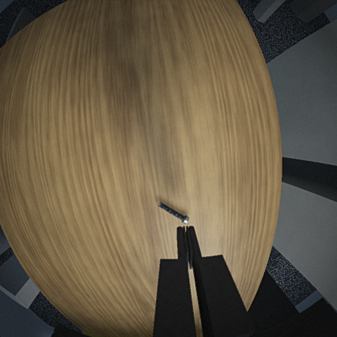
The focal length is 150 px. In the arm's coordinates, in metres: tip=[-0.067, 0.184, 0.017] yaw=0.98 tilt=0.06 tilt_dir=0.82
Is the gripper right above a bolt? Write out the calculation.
Bolt: at (174, 212)
Spot straight below the gripper: (181, 218)
Offset right in the picture ≈ -0.008 m
Offset up in the picture ≈ 0.008 m
Picture right, in the arm's axes = (cos(yaw), sin(yaw)) = (cos(0.98), sin(0.98)) = (0.557, 0.830)
Picture up, in the arm's axes = (-sin(yaw), cos(yaw)) = (-0.830, 0.557)
Move = offset right × picture right + offset up × picture up = -0.008 × (0.557, 0.830) + 0.008 × (-0.830, 0.557) = (-0.011, -0.002) m
Target = tip + move = (-0.067, 0.184) + (-0.011, -0.002) = (-0.078, 0.182) m
Distance to move = √((-0.011)² + (-0.002)²) = 0.011 m
Lined up (within 0.02 m)? 0.011 < 0.02, so yes
